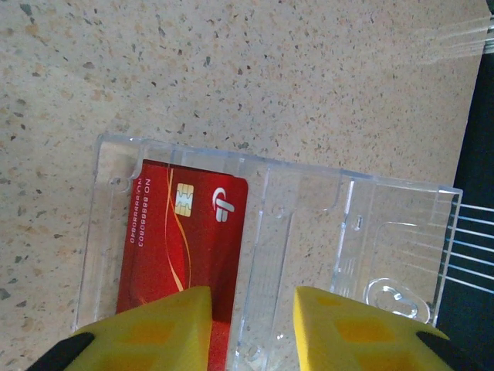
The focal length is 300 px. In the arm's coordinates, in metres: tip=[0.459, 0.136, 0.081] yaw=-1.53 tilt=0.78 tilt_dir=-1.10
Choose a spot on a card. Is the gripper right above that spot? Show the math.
Card: at (184, 239)
Going straight down, the gripper lands at: (158, 246)
Error right in the picture ≈ -0.009 m, ignoring height (the point only appears right of the landing spot because of the viewpoint)
Error up in the picture ≈ 0.015 m
Picture right, in the arm's axes = (cos(yaw), sin(yaw)) = (cos(-1.53), sin(-1.53)) = (0.041, -0.999)
Picture up, in the arm's axes = (-sin(yaw), cos(yaw)) = (0.999, 0.041)
Move = error right × picture right + error up × picture up = -0.009 × (0.041, -0.999) + 0.015 × (0.999, 0.041) = (0.015, 0.010) m
Goal = tip + move = (0.459, 0.136) + (0.015, 0.010) = (0.474, 0.146) m
Length of the move = √(0.015² + 0.010²) = 0.018 m
Lined up (within 0.02 m)? 0.018 < 0.02, so yes
